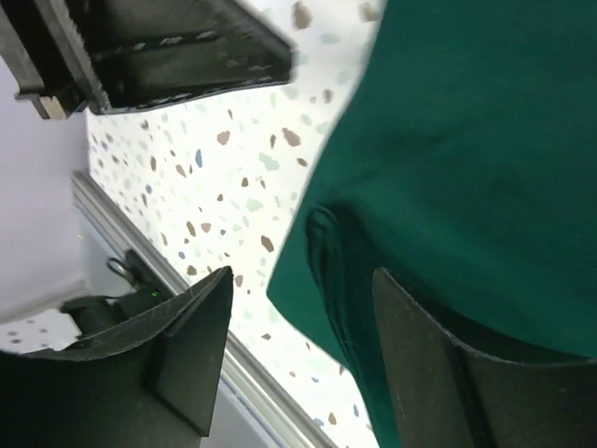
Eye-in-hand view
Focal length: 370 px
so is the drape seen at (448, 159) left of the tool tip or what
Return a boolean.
false

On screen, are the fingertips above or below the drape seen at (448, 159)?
The fingertips appear below the drape seen at (448, 159) in the frame.

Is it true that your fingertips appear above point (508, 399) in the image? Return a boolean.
True.

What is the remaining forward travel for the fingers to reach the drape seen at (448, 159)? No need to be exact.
2 in ahead.

